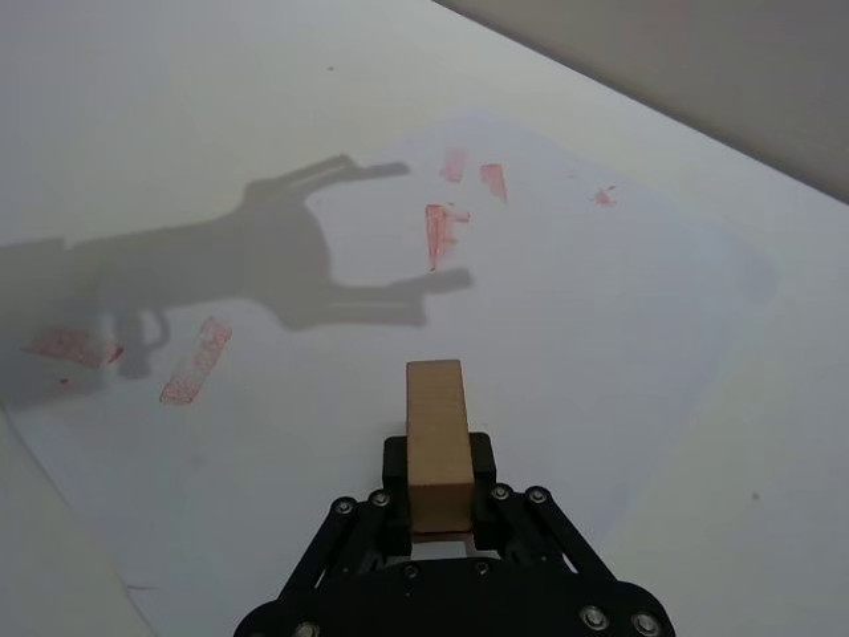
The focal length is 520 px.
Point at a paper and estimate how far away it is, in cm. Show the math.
Position in the image: (590, 305)
Edge pixels: (49, 473), (768, 267)
Size in the image = √((768 − 49)² + (473 − 267)²) = 748 px
Actual size ≈ 33.3 cm
Depth = focal length × actual size ÷ size in the image = 520 × 33.3 ÷ 748 = 23.1 cm
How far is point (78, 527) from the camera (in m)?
0.178
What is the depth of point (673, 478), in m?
0.192
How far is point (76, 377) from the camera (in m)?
0.205
